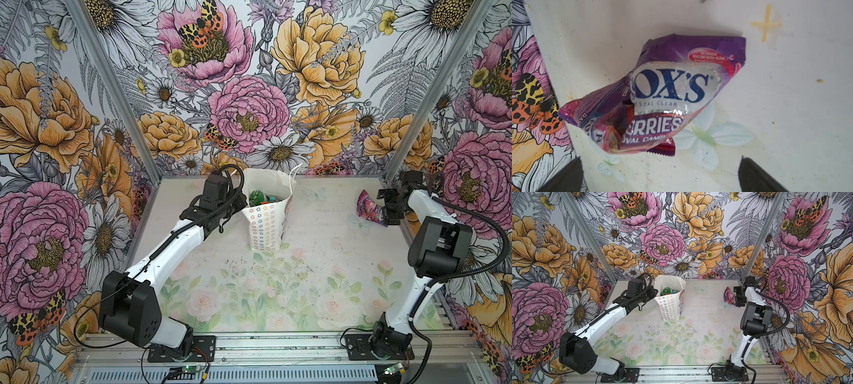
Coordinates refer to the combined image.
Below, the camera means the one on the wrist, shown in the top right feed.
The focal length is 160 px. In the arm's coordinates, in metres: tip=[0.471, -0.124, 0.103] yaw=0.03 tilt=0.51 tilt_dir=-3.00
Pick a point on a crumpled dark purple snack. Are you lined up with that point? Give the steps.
Crumpled dark purple snack: pixel (674, 92)
Going straight down, the gripper lands at: (680, 128)
Gap right in the picture ≈ -0.007 m
Gap up in the picture ≈ 0.026 m
Picture right, in the arm's axes = (cos(yaw), sin(yaw)) = (cos(0.03), sin(0.03)) = (1.000, 0.030)
Picture up, in the arm's axes = (-sin(yaw), cos(yaw)) = (-0.030, 1.000)
Move = gap right × picture right + gap up × picture up = -0.007 × (1.000, 0.030) + 0.026 × (-0.030, 1.000) = (-0.008, 0.026) m
Goal = tip + move = (0.471, -0.124) + (-0.008, 0.026) = (0.463, -0.098) m
Length of the move = √((-0.008)² + 0.026²) = 0.027 m
Lined up (within 0.02 m)? 0.027 ≥ 0.02, so no
